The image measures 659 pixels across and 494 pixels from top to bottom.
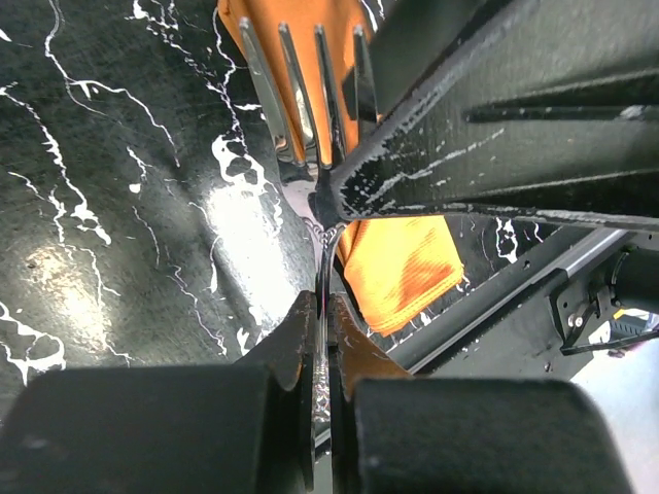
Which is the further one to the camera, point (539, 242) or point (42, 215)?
point (539, 242)

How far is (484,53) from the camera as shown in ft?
0.216

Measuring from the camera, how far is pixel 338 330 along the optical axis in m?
0.104

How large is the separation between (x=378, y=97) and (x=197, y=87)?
0.157 metres

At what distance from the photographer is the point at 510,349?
379 mm

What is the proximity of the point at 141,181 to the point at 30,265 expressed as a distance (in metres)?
0.075

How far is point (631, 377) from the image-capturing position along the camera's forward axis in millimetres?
474

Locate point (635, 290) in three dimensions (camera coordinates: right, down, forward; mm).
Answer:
(298, 39, 389)

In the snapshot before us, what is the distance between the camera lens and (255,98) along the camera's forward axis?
0.833 feet

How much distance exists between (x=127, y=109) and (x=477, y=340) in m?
0.327

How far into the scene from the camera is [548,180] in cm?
8.2

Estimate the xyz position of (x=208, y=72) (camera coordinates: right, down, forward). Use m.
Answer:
(-0.074, -0.107, 0.240)

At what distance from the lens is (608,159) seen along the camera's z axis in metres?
0.077

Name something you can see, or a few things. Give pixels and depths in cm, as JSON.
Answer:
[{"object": "fork", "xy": [296, 165], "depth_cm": 10.6}]

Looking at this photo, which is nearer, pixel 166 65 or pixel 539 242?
pixel 166 65

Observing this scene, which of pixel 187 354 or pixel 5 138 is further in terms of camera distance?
pixel 187 354

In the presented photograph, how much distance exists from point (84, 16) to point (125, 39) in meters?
0.020

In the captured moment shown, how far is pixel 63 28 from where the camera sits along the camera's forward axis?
209 millimetres
